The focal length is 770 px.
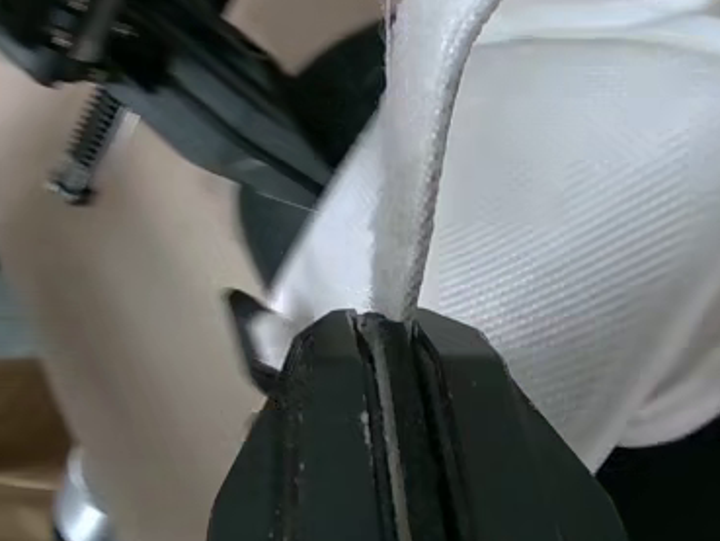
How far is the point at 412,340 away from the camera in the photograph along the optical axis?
0.272ft

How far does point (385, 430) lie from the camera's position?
69 mm

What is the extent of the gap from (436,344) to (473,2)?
0.03 meters

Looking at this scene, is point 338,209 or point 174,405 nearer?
point 338,209

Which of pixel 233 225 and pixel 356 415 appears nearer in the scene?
pixel 356 415

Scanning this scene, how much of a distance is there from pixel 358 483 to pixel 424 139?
0.04 meters

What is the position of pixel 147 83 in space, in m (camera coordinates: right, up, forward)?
(-0.055, 0.048, 0.193)

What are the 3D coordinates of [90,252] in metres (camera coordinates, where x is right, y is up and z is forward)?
(-0.103, 0.007, 0.288)

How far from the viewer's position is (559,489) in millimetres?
65

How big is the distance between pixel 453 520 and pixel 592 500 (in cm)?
1.2

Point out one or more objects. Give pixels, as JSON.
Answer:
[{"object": "white strap", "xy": [438, 36]}]

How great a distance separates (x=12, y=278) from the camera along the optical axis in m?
0.32

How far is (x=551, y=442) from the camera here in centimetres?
6.9

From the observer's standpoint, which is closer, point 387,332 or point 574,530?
point 574,530

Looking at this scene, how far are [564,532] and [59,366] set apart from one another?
0.853 feet

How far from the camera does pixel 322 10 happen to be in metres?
0.24

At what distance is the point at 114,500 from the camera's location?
252mm

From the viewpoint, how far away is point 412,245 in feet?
0.29
